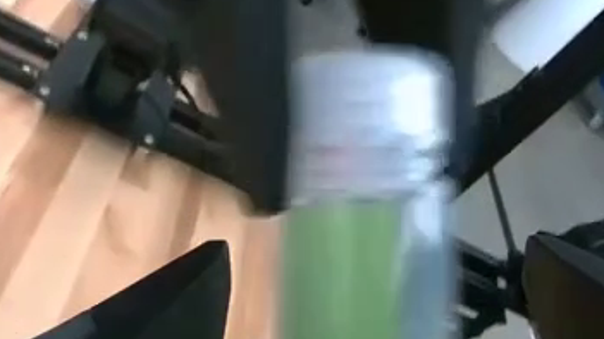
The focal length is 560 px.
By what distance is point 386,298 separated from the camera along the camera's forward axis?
0.290 feet

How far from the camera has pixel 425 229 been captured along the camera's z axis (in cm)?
8.8

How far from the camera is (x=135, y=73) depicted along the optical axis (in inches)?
22.10

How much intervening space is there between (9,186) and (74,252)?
80 millimetres

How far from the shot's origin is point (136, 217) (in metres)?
0.539

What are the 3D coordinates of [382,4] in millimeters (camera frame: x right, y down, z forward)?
(20, -40, 134)

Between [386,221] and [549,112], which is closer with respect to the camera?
[386,221]

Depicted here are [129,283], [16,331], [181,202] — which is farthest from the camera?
[181,202]

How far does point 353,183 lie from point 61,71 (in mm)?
534

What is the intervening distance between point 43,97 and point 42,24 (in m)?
0.131

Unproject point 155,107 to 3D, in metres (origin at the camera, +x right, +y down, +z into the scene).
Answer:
(-0.154, -0.065, 0.594)

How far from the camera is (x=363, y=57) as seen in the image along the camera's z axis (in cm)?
9.1

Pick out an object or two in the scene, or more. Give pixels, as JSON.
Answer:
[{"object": "clear green-tinted medicine bottle", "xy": [360, 238]}]

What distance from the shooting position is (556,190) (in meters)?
3.137

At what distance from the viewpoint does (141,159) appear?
23.30 inches

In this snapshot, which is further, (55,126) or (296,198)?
(55,126)

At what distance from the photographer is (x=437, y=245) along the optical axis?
0.290 ft
